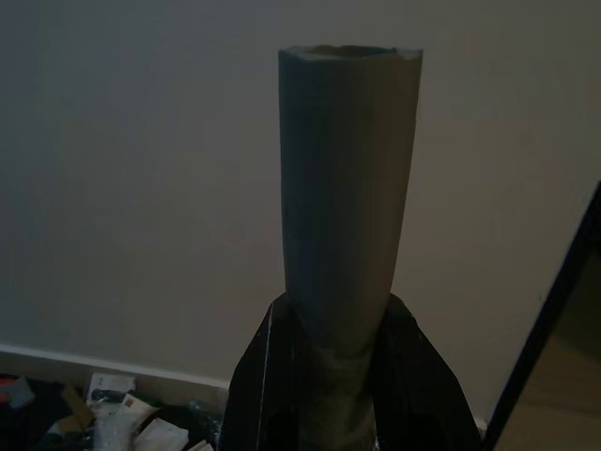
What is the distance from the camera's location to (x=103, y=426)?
0.728 m

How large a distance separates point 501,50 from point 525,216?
0.689 feet

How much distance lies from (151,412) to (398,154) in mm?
827

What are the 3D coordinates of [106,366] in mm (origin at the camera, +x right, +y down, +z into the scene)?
(-377, 281, 741)

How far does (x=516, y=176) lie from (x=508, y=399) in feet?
1.291

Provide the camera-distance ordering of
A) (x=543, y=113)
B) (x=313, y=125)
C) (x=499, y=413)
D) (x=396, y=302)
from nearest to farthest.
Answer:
(x=313, y=125)
(x=396, y=302)
(x=543, y=113)
(x=499, y=413)

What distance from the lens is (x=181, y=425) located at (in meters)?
0.723

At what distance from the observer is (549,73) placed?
1.360ft

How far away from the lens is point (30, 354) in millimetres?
765

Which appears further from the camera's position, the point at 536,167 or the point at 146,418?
the point at 146,418

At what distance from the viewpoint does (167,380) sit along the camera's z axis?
2.375 feet

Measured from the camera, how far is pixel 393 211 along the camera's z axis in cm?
6.8

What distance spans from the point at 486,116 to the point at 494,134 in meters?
0.025

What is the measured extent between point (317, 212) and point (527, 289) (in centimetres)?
58.0

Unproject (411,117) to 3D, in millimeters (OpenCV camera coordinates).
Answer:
(19, -18, 65)

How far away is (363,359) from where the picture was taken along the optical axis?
81 millimetres

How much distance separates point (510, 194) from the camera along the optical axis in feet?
1.576

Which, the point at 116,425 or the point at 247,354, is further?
the point at 116,425

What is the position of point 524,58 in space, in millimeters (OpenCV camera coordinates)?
(245, -179, 411)

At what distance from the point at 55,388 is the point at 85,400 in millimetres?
68

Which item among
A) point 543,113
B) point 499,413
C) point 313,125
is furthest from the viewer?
point 499,413

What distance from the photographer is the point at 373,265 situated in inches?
2.77

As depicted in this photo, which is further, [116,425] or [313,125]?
[116,425]
